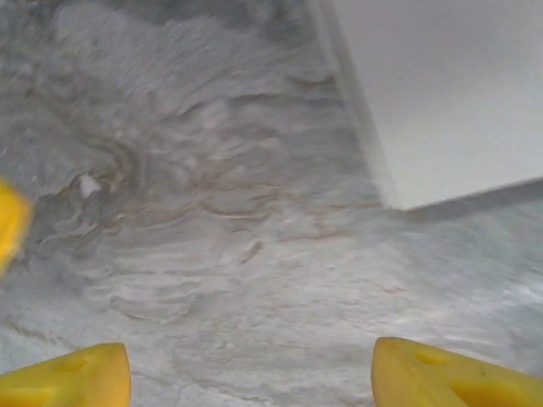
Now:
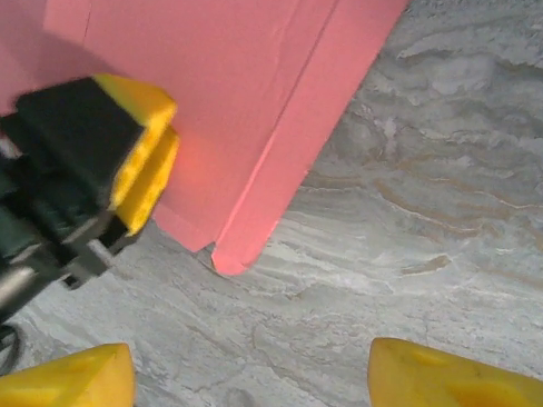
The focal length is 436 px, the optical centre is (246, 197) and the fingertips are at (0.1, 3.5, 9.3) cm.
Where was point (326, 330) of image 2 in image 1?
[217, 332]
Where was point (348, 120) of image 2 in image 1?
[168, 167]
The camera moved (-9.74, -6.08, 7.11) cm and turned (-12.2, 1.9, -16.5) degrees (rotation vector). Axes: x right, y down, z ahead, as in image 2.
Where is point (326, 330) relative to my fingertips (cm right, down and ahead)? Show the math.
Same point in image 1: (217, 332)
Lens distortion: small
Corrected for the turn = (217, 332) rotated by (12.2, -1.9, 16.5) degrees = (181, 222)
Disparity in x = 181 − 326 = -145 px
Pixels from centre = 181 − 246 = -65 px
Depth = (focal length × move right − pixels from centre × move ahead) ÷ disparity = (436 × (-9.74) − (-65) × 7.11) ÷ (-145) = (-4246.64 − (-462.15)) ÷ (-145) = -3784.49 ÷ (-145) = 26.1 cm
Right of the camera = (x − centre x) × depth ÷ focal length = (326 − 246) × 26.1 ÷ 436 = 4.8 cm
Down from the camera = (y − centre y) × depth ÷ focal length = (330 − 197) × 26.1 ÷ 436 = 8.0 cm
Offset = (right, down, depth) − fingertips = (4.8, 8.0, 26.1) − (0.1, 3.5, 9.3) = (4.7, 4.5, 16.8) cm
Would the fingertips close on that exact spot? no
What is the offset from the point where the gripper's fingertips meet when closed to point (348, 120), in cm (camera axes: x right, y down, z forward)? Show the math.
Same point in image 1: (168, 167)
Lens distortion: small
Corrected for the turn = (168, 167) rotated by (12.2, -1.9, 16.5) degrees = (175, 47)
Disparity in x = 175 − 348 = -173 px
Pixels from centre = 175 − 246 = -71 px
Depth = (focal length × move right − pixels from centre × move ahead) ÷ disparity = (436 × (-9.74) − (-71) × 7.11) ÷ (-173) = (-4246.64 − (-504.81)) ÷ (-173) = -3741.83 ÷ (-173) = 21.6 cm
Right of the camera = (x − centre x) × depth ÷ focal length = (348 − 246) × 21.6 ÷ 436 = 5.1 cm
Down from the camera = (y − centre y) × depth ÷ focal length = (120 − 197) × 21.6 ÷ 436 = -3.8 cm
Offset = (right, down, depth) − fingertips = (5.1, -3.8, 21.6) − (0.1, 3.5, 9.3) = (5.0, -7.3, 12.3) cm
Would the fingertips close on that exact spot? no
